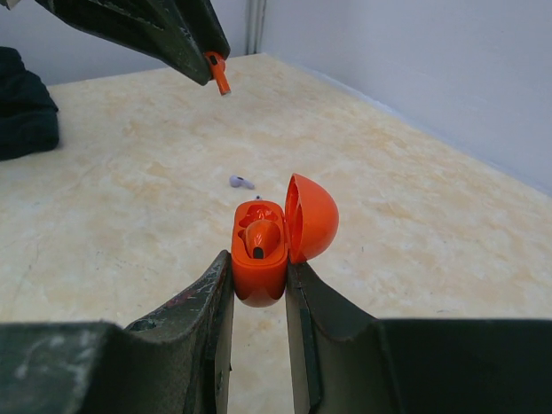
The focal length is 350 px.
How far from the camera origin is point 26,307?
0.29 m

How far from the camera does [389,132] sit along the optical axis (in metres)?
0.63

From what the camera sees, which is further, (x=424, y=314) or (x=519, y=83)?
(x=519, y=83)

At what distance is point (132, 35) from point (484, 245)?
1.433ft

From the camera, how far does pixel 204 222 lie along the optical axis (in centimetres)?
39.6

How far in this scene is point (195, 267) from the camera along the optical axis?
0.35 m

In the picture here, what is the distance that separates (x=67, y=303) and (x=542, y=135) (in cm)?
65.7

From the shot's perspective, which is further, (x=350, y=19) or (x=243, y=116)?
(x=350, y=19)

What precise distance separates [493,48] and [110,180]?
590mm

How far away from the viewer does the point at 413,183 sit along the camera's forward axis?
512 millimetres

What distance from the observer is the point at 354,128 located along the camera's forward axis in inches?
24.49

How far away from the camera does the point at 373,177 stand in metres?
0.51

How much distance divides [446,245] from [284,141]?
28.2 cm

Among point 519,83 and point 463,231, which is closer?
point 463,231

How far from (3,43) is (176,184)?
1.436 feet

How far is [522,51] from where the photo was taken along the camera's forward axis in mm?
508

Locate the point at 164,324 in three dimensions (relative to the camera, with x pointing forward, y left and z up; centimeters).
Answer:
(7.5, 2.4, -2.5)

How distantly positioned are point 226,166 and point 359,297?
253 millimetres

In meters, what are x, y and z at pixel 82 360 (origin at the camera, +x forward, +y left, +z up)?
(0.032, 0.018, -0.014)

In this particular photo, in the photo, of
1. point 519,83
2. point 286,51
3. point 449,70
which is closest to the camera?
point 519,83

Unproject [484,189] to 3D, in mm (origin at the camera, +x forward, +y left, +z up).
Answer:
(524, -315, 27)

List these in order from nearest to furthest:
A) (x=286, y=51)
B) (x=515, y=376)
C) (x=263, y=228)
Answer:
(x=515, y=376) → (x=263, y=228) → (x=286, y=51)

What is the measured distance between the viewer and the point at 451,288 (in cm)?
36.7
